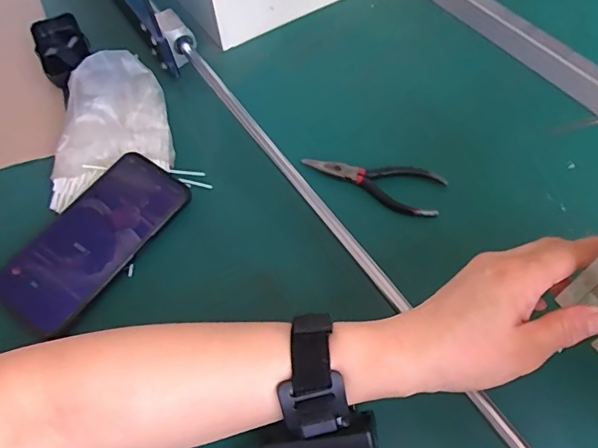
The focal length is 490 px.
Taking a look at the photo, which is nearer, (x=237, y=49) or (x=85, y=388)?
(x=85, y=388)

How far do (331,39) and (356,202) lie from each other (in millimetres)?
212

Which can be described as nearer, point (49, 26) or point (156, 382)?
point (156, 382)

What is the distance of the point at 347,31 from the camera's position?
1.875ft

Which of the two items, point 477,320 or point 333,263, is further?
point 333,263

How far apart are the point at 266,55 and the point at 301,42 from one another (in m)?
0.044

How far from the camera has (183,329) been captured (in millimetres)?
286

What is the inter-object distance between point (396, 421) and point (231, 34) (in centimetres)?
44.7

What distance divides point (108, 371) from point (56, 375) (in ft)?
0.082

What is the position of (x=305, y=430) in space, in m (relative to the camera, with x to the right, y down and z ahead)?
(0.004, 0.121, 0.288)

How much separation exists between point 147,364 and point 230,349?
44 mm

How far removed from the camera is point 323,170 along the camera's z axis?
0.451 meters

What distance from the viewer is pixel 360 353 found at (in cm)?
26.5

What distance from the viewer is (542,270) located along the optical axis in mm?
259

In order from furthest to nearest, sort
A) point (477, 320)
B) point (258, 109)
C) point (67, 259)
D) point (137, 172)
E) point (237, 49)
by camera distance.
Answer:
point (237, 49) → point (258, 109) → point (137, 172) → point (67, 259) → point (477, 320)

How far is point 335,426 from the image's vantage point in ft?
0.945

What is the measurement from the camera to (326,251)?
544mm

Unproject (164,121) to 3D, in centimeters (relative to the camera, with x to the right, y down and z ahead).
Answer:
(-13.4, -10.3, 49.3)

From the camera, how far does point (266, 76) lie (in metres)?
0.524

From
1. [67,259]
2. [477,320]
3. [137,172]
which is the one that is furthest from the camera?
[137,172]

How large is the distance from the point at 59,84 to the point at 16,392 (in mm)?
382

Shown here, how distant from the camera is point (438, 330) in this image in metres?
0.262

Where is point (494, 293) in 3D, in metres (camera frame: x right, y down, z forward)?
(0.103, 0.036, 0.256)
